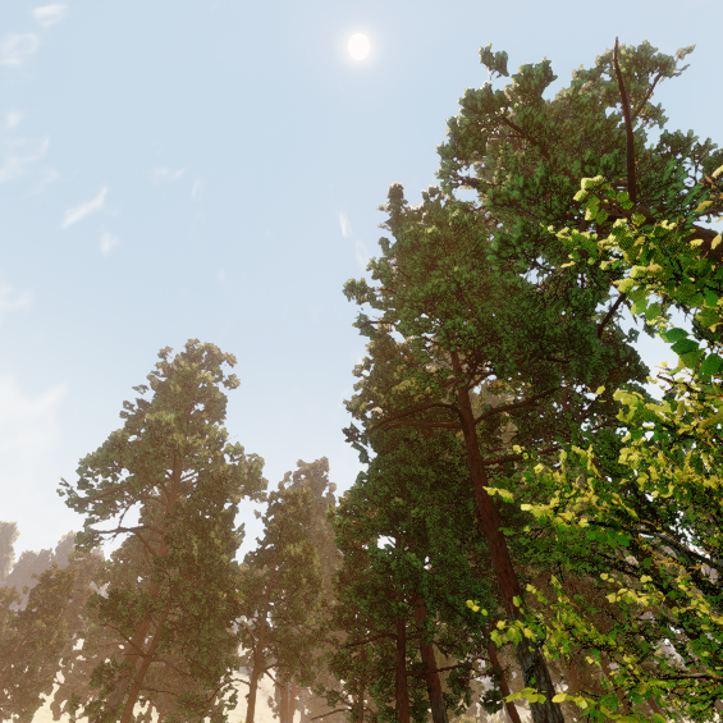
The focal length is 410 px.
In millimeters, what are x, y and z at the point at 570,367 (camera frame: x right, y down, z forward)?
(13413, 517, 26879)

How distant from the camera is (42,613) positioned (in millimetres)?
41637

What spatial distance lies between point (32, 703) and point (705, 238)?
6467 cm

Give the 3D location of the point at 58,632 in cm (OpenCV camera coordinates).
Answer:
(-3237, 2902, 4129)

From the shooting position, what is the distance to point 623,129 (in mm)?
26820

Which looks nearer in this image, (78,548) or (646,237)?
(646,237)

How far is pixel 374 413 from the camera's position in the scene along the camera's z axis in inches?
1072

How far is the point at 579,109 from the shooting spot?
24.3m

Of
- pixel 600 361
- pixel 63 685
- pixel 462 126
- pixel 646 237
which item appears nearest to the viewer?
pixel 646 237

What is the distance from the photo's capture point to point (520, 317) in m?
22.4

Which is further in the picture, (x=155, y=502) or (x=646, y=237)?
(x=155, y=502)

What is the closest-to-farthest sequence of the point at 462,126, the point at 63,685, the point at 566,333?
the point at 566,333
the point at 462,126
the point at 63,685

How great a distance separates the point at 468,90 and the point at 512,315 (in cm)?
1419

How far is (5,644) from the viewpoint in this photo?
39.0 metres

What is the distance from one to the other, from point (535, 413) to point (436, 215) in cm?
1483

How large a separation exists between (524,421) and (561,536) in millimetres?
21710

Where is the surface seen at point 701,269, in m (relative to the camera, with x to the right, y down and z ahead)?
(2.85, -0.76, 3.57)

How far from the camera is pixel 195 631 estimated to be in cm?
3070

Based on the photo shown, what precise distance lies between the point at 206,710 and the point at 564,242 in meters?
37.3

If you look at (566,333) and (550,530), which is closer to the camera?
(566,333)

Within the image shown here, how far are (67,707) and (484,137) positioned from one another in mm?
75762

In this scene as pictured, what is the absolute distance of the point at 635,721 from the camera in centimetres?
298

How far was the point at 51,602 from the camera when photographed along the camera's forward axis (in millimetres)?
42884
